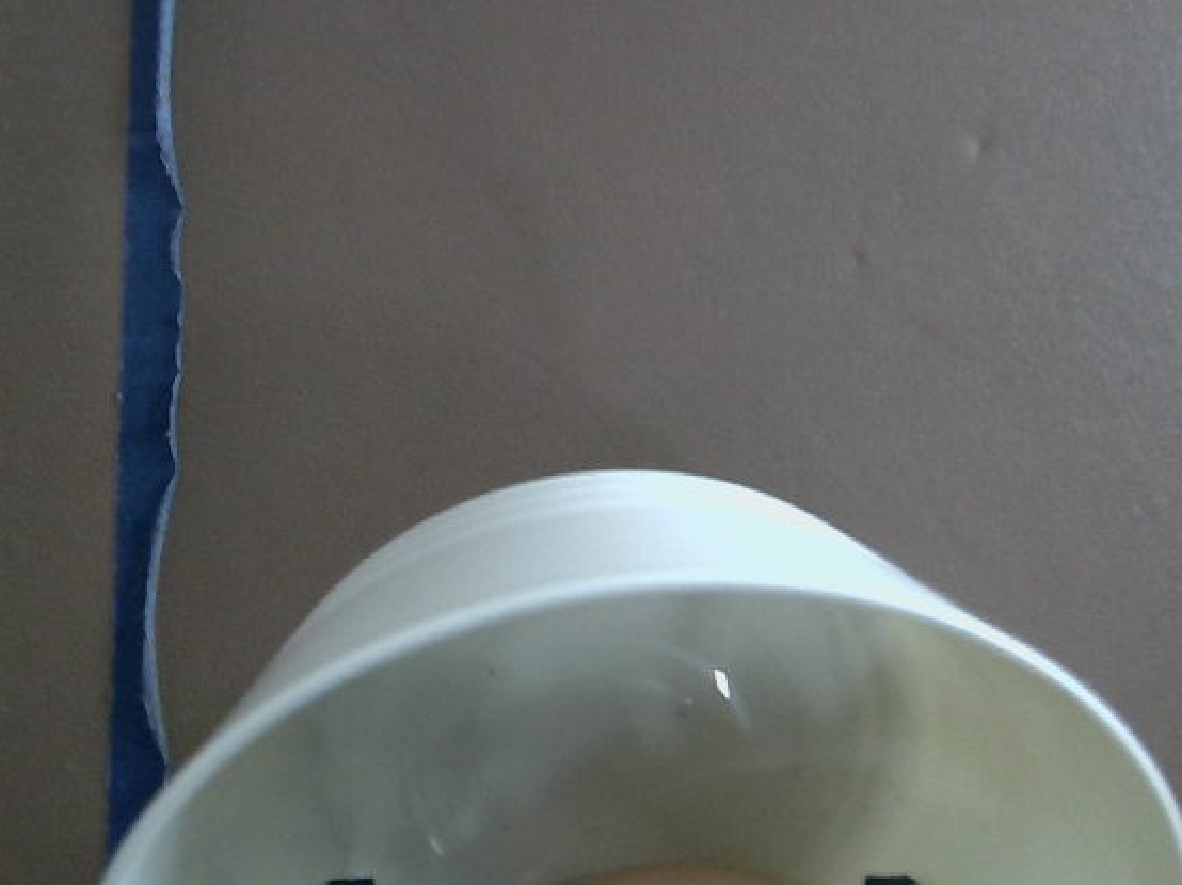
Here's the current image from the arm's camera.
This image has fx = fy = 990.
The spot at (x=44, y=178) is 0.0 centimeters above the table.
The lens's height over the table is 16.9 centimeters.
